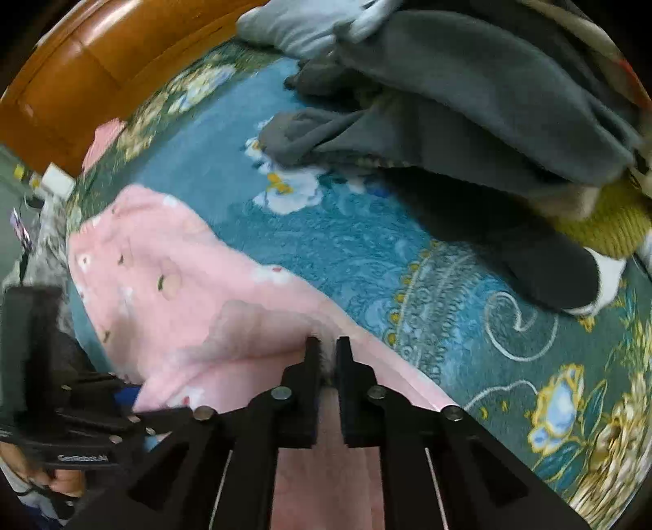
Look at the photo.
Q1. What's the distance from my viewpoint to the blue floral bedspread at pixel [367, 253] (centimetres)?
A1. Maybe 21.3 cm.

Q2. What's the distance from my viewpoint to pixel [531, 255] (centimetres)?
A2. Maybe 14.8 cm.

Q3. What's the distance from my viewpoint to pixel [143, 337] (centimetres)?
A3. Maybe 17.7 cm.

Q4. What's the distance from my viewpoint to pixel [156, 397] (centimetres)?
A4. Maybe 13.7 cm.

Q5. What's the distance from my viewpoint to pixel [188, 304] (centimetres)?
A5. Maybe 17.9 cm.

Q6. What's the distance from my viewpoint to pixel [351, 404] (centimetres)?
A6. Maybe 7.9 cm.

